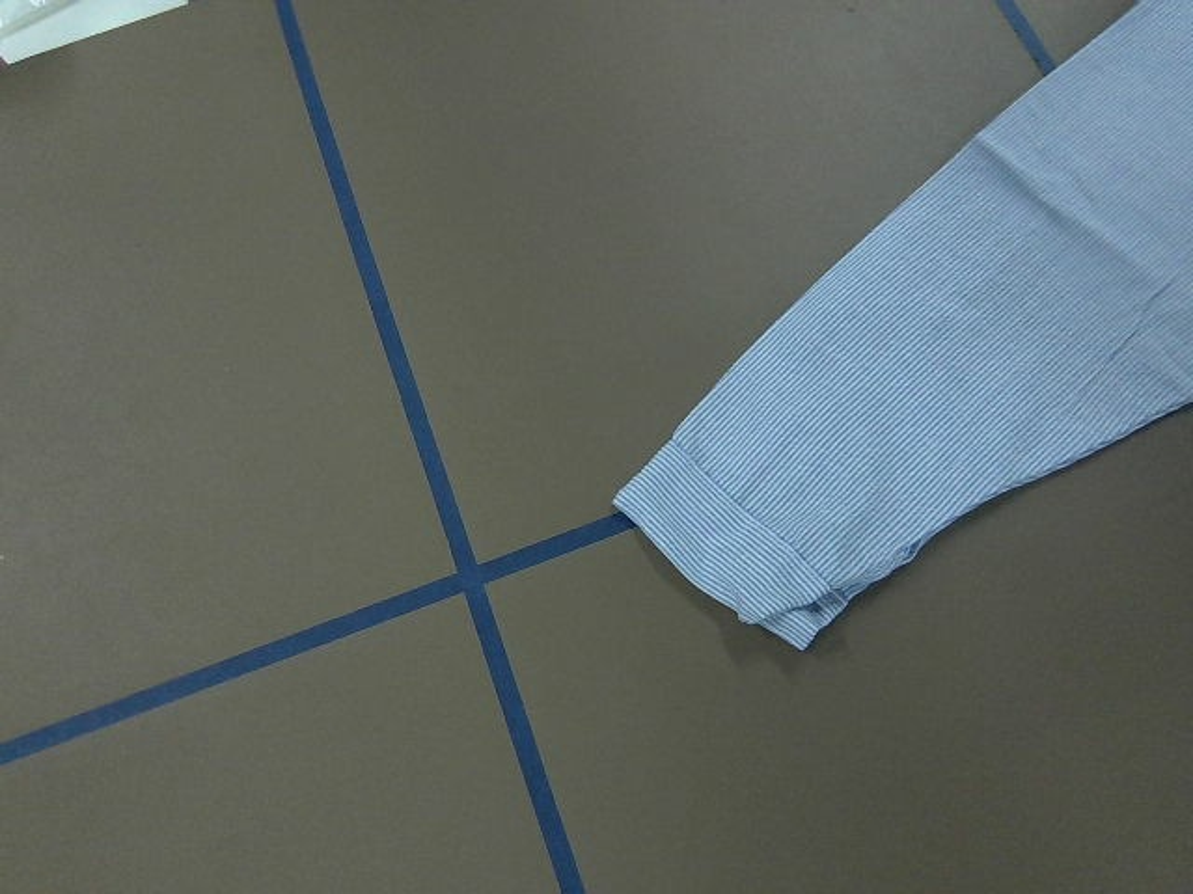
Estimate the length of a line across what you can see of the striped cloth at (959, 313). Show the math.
True span ≈ 15.6 cm
Edges: (880, 227), (1087, 454)
Span in the image = √((1087 - 880)² + (454 - 227)²) = 307 px
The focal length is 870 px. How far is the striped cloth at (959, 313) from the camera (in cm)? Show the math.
Depth = focal length · true span / span in the image = 870 · 15.6 / 307 = 44.2 cm
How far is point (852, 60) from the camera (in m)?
0.499
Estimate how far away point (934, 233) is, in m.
0.465
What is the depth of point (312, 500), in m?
0.435
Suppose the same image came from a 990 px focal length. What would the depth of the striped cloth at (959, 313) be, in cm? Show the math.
Depth = focal length · true span / span in the image = 990 · 15.6 / 307 = 50.3 cm
